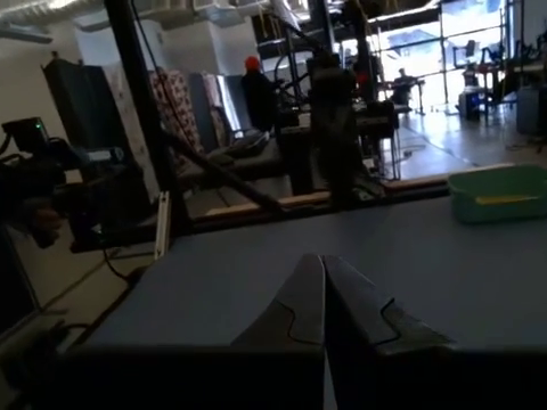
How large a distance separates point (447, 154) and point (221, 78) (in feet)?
9.584

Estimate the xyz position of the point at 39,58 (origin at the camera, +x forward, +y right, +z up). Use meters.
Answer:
(3.830, -2.371, 1.483)

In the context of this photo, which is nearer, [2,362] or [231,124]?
[2,362]

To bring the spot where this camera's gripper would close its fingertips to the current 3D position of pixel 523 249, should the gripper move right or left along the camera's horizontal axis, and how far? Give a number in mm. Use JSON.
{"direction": "right", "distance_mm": 320}

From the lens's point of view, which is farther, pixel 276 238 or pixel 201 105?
pixel 201 105

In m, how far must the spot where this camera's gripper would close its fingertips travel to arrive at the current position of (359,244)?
0.508

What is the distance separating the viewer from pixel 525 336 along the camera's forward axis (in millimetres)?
335

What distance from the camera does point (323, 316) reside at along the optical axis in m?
0.069

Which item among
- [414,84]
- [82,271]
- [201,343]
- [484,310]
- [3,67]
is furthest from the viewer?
[414,84]

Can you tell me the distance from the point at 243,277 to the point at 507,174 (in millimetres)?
491

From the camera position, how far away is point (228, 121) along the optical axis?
489.2 cm

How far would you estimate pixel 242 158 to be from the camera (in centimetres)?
130.5

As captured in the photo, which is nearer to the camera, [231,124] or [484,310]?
[484,310]

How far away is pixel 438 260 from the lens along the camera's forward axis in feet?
1.641

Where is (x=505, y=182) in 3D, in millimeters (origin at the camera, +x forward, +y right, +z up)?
(637, 410, 39)

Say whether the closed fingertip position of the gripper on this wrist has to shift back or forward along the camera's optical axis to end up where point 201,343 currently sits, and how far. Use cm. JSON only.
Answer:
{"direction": "forward", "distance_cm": 32.8}

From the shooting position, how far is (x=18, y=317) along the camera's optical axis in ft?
7.867

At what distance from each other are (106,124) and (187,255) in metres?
3.195

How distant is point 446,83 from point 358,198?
460.1 cm

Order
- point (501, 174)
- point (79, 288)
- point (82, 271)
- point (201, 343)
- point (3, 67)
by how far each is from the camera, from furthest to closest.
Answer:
point (3, 67)
point (82, 271)
point (79, 288)
point (501, 174)
point (201, 343)

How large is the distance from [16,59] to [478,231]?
4.516 m

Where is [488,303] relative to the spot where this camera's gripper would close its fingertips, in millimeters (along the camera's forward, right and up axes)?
(284, 220, -88)

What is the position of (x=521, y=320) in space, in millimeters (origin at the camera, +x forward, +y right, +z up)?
(357, 248, -116)

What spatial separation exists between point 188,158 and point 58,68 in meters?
3.043

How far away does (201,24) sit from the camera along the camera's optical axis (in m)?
4.668

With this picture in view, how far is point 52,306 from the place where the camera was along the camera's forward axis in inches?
102.34

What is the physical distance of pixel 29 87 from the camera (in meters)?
3.737
